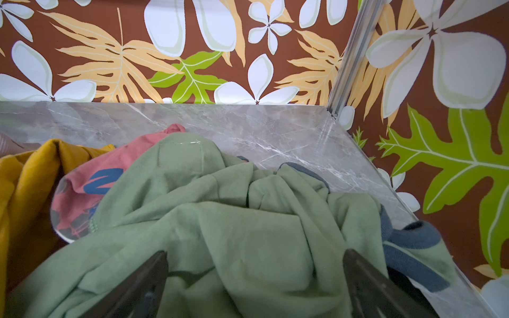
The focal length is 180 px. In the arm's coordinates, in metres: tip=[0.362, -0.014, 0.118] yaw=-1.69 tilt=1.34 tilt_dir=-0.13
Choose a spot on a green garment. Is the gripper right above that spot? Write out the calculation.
Green garment: at (255, 261)
Spot straight below the gripper: (250, 272)
Offset right in the picture ≈ 0.003 m
Offset up in the picture ≈ 0.005 m
Picture right, in the arm's axes = (cos(yaw), sin(yaw)) = (cos(-1.69), sin(-1.69)) = (-0.119, -0.993)
Picture up, in the arm's axes = (-sin(yaw), cos(yaw)) = (0.993, -0.119)
Move = offset right × picture right + offset up × picture up = 0.003 × (-0.119, -0.993) + 0.005 × (0.993, -0.119) = (0.005, -0.004) m
Goal = tip + move = (0.362, -0.014) + (0.005, -0.004) = (0.367, -0.018) m
Length of the move = √(0.005² + (-0.004)²) = 0.006 m
Lined up (within 0.02 m)? 0.006 < 0.02, so yes
